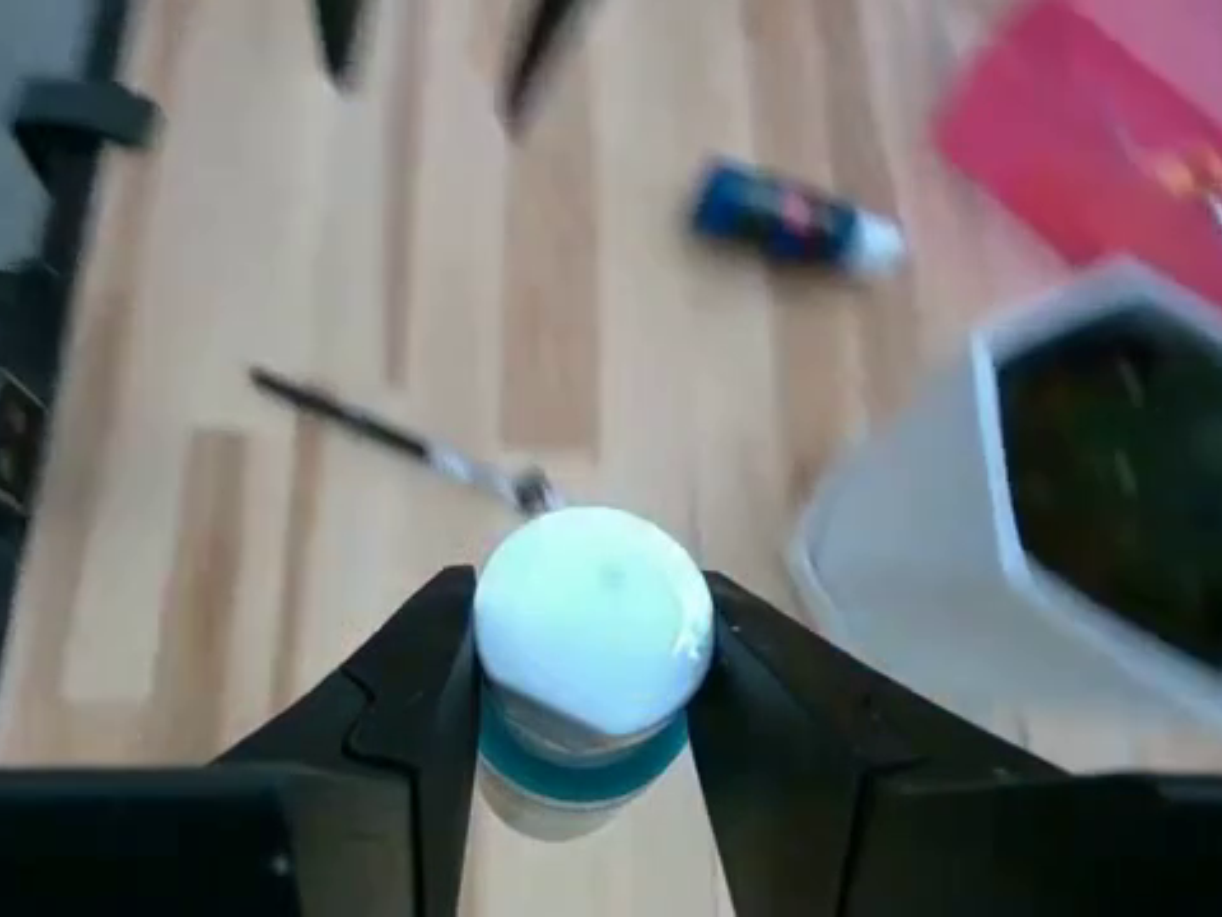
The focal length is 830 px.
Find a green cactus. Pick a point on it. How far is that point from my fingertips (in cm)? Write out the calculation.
Where the fingertips would meet: pixel (583, 602), depth ≈ 10.9 cm
Green cactus: pixel (1157, 429), depth ≈ 22.7 cm
Ahead = object depth - fingertip depth = 22.7 - 10.9 = 11.8 cm
Right of the fingertips ≈ 17.0 cm
Down from the fingertips ≈ -2.7 cm
Straight-line distance = √(ahead² + right² + down²) = √(11.8² + 17.0² + (-2.7)²) = 20.9 cm
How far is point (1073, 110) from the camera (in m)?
0.405
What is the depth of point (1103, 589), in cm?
25.8
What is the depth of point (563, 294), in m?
0.396
